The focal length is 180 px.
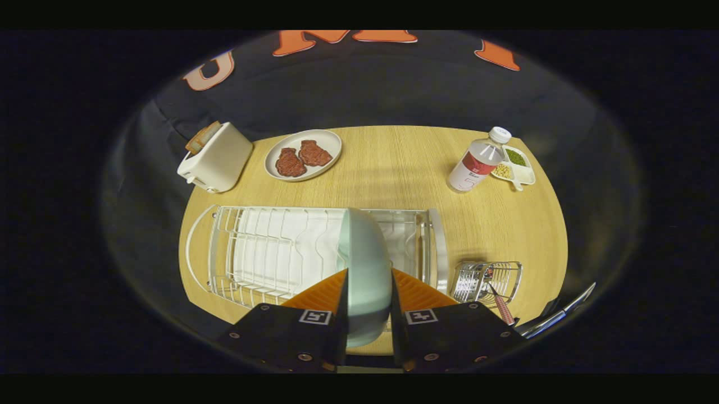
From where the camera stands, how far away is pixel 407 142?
393mm

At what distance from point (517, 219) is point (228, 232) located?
65.0cm

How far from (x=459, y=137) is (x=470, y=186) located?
0.618ft

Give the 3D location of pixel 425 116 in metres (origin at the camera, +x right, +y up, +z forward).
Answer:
(0.168, 0.293, 0.430)

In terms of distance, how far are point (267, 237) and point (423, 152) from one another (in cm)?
39.1

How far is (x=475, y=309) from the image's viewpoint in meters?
0.07

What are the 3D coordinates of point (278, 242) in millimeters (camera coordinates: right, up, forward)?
(-165, -72, 323)

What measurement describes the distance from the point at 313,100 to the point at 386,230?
0.43 meters

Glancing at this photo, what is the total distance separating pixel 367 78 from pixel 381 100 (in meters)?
0.08

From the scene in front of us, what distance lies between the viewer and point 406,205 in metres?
0.34

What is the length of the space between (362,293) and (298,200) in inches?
11.96

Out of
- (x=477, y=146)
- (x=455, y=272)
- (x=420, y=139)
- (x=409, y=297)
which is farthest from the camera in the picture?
(x=420, y=139)

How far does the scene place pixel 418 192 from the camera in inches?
13.57

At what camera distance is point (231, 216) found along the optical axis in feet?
1.15

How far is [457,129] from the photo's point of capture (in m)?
0.40

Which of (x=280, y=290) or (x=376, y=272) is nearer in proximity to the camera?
(x=376, y=272)

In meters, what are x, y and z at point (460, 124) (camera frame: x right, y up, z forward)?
(0.278, 0.282, 0.430)

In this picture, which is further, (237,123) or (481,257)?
(237,123)

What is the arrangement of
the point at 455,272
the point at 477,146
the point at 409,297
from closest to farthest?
the point at 409,297
the point at 477,146
the point at 455,272

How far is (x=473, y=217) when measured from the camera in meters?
0.32

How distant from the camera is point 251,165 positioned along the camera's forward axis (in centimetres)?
41.6

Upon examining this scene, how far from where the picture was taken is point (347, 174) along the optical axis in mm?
374

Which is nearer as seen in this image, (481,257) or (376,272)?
(376,272)
